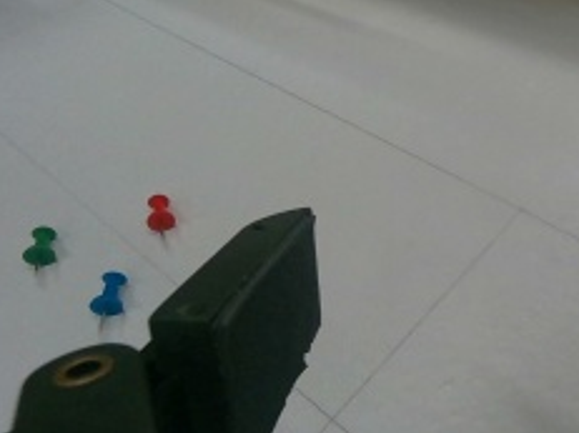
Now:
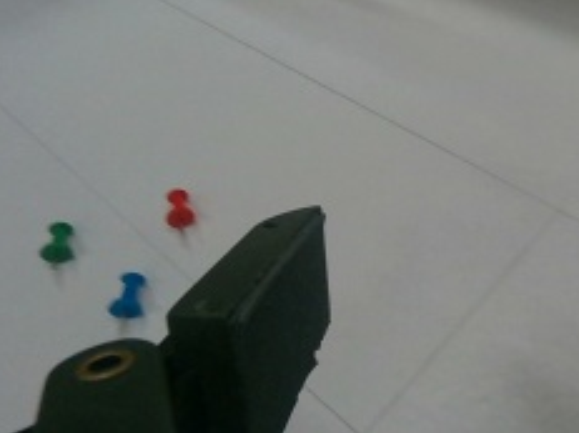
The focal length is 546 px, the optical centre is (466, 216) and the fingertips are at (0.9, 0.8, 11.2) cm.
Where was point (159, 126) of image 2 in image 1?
[141, 137]
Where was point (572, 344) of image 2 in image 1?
[532, 330]
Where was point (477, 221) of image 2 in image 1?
[444, 220]
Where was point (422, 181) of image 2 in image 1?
[393, 185]
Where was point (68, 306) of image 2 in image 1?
[50, 306]
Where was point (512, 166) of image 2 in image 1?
[477, 170]
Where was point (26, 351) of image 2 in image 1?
[7, 349]
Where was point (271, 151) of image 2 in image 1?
[250, 159]
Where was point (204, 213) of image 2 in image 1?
[184, 217]
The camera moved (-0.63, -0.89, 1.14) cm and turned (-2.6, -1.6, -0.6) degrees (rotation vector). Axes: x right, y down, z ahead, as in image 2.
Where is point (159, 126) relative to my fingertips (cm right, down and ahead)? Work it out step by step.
Same point in image 1: (141, 137)
Lens distortion: small
Without the rotation = (141, 137) rotated by (2.6, 1.6, 0.6) degrees = (160, 110)
Parallax in y = 110 − 126 = -16 px
Pixels from centre = 110 − 216 = -106 px
Depth = (focal length × move down − pixels from centre × move ahead) / parallax = (546 × (-0.89) − (-106) × 1.14) / (-16) = (-485.94 − (-120.84)) / (-16) = -365.1 / (-16) = 22.8 cm
Right of the camera = (x − centre x) × depth / focal length = (159 − 466) × 22.8 / 546 = -12.8 cm
Down from the camera = (y − centre y) × depth / focal length = (126 − 216) × 22.8 / 546 = -3.8 cm
From the fingertips = (right, down, depth) − fingertips = (-12.8, -3.8, 22.8) − (0.9, 0.8, 11.2) = (-13.7, -4.6, 11.6) cm
Would closing now pinch that exact spot? no
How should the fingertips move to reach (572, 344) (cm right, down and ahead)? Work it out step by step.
Same point in image 1: (532, 330)
Lens distortion: small
Without the rotation = (532, 330) rotated by (2.6, 1.6, 0.6) degrees = (546, 306)
Parallax in y = 306 − 344 = -38 px
Pixels from centre = 306 − 216 = 90 px
Depth = (focal length × move down − pixels from centre × move ahead) / parallax = (546 × (-0.89) − 90 × 1.14) / (-38) = (-485.94 − 102.6) / (-38) = -588.54 / (-38) = 15.5 cm
Right of the camera = (x − centre x) × depth / focal length = (572 − 466) × 15.5 / 546 = 3.0 cm
Down from the camera = (y − centre y) × depth / focal length = (344 − 216) × 15.5 / 546 = 3.6 cm
From the fingertips = (right, down, depth) − fingertips = (3.0, 3.6, 15.5) − (0.9, 0.8, 11.2) = (2.1, 2.8, 4.3) cm
Would closing now pinch that exact spot? no
